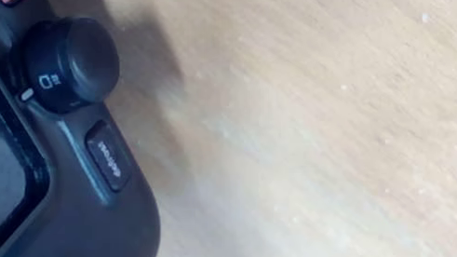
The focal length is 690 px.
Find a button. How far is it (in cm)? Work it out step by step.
Position in the image: (112, 160)
Edges: (94, 128), (124, 183)
Apparent size = sqrt((124 - 94)^2 + (183 - 128)^2) = 63 px
Real size: about 2.8 cm
Depth = focal length * real size / apparent size = 690 * 2.8 / 63 = 30.7 cm
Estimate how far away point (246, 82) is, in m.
0.31
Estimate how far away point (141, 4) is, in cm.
31.1
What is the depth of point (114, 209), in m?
0.29
